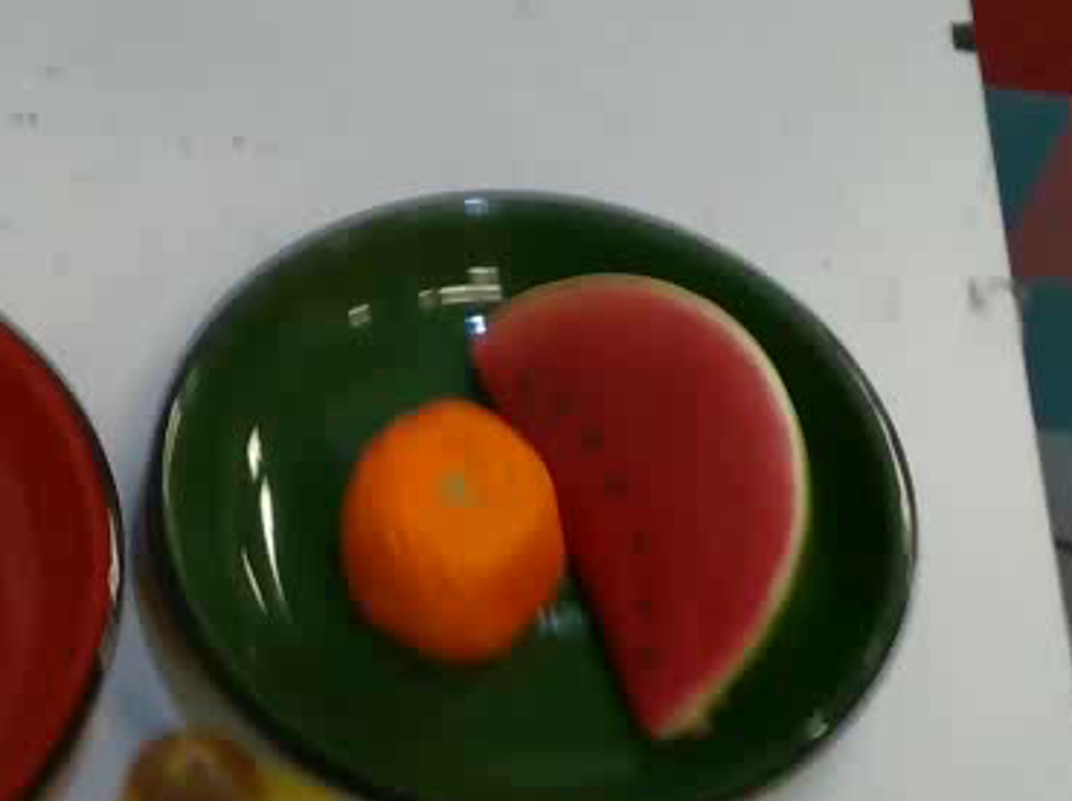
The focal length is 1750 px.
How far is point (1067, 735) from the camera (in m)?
0.516
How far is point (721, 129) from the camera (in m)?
0.631
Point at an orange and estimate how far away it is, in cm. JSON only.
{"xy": [448, 500], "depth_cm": 47.9}
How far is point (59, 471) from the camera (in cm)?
49.5
